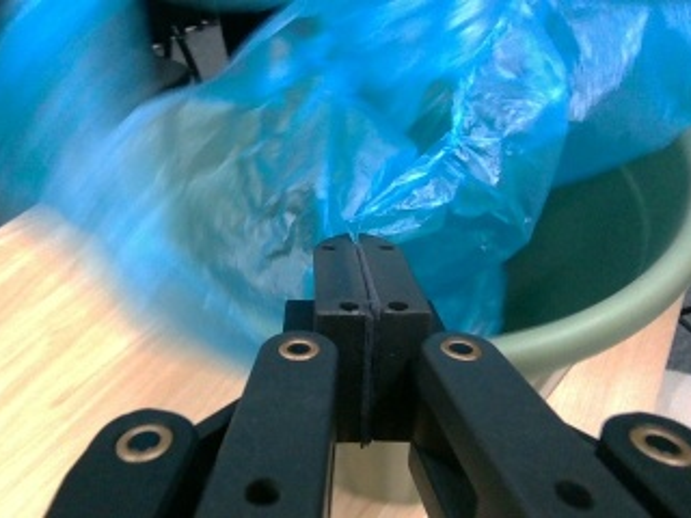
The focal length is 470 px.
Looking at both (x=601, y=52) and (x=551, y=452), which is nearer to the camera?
(x=551, y=452)

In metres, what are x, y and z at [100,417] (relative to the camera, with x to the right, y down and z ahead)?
(-0.177, 0.115, 0.325)

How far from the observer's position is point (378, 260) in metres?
0.104

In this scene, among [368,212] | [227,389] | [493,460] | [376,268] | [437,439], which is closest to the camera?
[493,460]

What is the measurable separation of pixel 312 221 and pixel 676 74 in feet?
0.433

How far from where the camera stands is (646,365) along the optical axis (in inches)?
13.28

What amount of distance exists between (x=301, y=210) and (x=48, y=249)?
1.354 feet

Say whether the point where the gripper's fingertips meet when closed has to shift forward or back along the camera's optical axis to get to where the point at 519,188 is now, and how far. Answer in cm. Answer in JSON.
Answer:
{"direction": "forward", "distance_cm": 4.3}

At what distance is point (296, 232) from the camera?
6.06 inches

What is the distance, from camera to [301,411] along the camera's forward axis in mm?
61

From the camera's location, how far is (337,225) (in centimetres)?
15.0

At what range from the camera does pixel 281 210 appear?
0.158 m

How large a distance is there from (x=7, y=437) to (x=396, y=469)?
279mm

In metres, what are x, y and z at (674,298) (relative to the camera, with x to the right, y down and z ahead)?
(0.090, 0.011, 0.135)

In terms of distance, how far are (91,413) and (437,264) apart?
0.295m

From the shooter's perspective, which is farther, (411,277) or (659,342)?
(659,342)

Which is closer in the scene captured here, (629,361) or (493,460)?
(493,460)

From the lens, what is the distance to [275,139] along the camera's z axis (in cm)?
16.6

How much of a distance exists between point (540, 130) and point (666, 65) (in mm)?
50

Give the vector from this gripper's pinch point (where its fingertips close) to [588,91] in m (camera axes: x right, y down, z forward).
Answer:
(0.081, -0.064, 0.050)

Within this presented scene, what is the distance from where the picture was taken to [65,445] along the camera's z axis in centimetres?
31.1

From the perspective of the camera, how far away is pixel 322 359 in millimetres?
71

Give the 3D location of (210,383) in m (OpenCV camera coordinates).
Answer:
(-0.100, 0.092, 0.340)

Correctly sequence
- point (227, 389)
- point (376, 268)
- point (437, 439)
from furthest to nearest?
point (227, 389)
point (376, 268)
point (437, 439)

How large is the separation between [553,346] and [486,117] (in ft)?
0.252

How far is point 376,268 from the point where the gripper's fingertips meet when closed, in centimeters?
1.8

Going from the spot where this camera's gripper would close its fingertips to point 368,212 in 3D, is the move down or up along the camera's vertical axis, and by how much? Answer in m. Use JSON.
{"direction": "up", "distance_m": 0.022}
